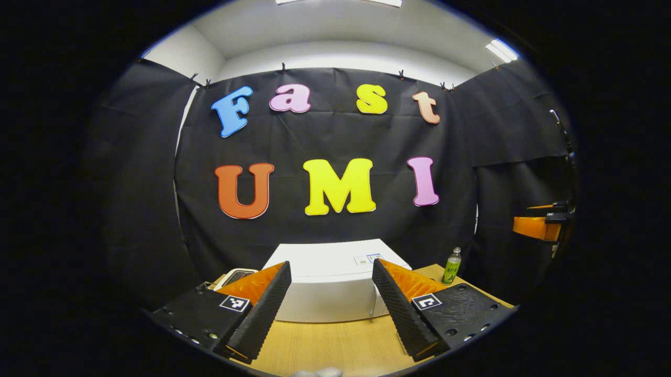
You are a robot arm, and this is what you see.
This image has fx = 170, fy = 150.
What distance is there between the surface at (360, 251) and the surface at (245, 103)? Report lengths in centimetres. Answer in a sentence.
I'd say 95.6 centimeters.
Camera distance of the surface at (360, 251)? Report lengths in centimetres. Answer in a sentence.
It's roughly 48.9 centimeters from the lens.
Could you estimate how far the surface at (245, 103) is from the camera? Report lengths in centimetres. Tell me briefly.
Looks like 69.1 centimeters.
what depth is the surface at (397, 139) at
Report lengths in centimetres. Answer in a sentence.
Its depth is about 81.3 centimeters.
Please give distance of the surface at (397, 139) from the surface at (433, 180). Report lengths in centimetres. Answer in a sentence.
I get 32.8 centimeters.
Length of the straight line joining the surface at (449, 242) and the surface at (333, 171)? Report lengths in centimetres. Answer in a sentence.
I get 79.5 centimeters.
